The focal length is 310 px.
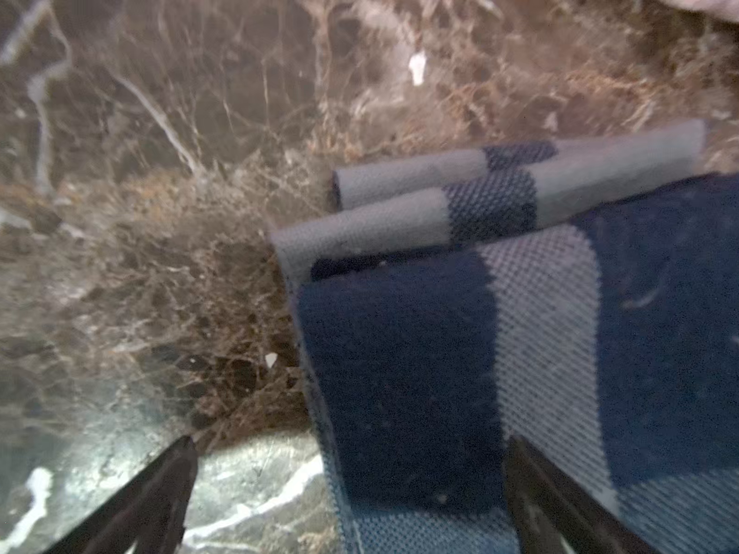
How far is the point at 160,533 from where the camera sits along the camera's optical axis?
0.250 feet

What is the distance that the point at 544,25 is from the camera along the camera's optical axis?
0.142 metres

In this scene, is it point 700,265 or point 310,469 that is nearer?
point 700,265

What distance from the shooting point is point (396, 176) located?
0.115 m

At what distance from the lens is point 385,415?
91 mm

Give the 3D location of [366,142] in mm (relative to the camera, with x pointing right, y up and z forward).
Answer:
(-1, 48, 119)

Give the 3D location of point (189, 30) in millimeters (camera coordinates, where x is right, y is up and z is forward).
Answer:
(-59, 75, 97)

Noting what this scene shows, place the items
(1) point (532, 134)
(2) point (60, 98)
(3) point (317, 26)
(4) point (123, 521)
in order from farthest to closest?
(1) point (532, 134) > (3) point (317, 26) > (2) point (60, 98) > (4) point (123, 521)

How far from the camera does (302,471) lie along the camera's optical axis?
11.9cm

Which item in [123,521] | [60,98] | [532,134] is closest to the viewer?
[123,521]

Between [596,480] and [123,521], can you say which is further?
[596,480]

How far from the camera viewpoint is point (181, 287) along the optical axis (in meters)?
0.101

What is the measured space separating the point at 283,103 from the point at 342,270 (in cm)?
6.0

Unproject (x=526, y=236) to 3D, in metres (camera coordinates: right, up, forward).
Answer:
(0.047, 0.012, 0.098)

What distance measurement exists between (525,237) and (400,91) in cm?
7.1

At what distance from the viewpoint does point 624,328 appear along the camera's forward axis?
0.098 meters

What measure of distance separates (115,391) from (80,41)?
0.103 m

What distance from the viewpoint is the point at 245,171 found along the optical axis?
0.347 feet

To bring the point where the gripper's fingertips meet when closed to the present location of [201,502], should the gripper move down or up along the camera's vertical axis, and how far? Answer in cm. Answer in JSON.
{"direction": "down", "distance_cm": 2.5}

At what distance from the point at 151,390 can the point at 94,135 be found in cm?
7.9

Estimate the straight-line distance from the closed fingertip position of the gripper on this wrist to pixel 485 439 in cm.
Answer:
4.1

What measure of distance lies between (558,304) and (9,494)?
0.578ft

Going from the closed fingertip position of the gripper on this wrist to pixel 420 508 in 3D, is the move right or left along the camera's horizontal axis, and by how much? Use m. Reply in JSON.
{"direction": "right", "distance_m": 0.022}

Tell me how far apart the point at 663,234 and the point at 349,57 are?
0.115 meters

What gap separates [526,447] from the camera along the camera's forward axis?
0.296ft

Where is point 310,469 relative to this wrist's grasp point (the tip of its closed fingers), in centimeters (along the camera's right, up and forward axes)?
(-1.7, -2.0, 2.5)

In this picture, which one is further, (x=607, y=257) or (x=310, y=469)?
(x=310, y=469)
